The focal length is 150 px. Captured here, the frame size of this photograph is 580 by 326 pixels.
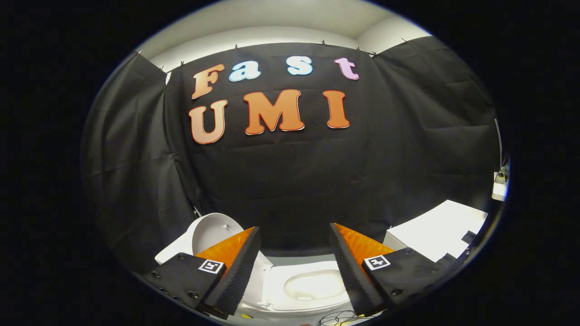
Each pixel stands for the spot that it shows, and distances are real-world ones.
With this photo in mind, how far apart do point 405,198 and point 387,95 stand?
3.558 feet

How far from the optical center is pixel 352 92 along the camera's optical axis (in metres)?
0.984

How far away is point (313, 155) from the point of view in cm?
98.0

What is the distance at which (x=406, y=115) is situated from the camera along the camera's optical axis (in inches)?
37.38

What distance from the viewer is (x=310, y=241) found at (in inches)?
42.89

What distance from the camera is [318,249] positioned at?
1104mm

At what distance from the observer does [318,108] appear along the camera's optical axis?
0.962 meters

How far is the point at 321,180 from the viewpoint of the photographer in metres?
1.001

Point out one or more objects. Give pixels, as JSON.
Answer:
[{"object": "white toilet", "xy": [312, 285]}]

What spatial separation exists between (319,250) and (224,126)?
54.33 inches

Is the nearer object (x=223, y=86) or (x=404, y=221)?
(x=223, y=86)

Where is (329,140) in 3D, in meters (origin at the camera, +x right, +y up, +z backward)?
(0.240, 0.224, -0.979)

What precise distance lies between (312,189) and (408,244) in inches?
29.24

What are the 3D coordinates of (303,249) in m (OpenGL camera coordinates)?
(0.080, -0.797, -1.110)

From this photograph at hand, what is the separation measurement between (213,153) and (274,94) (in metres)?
0.652

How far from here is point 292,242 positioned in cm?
109.7
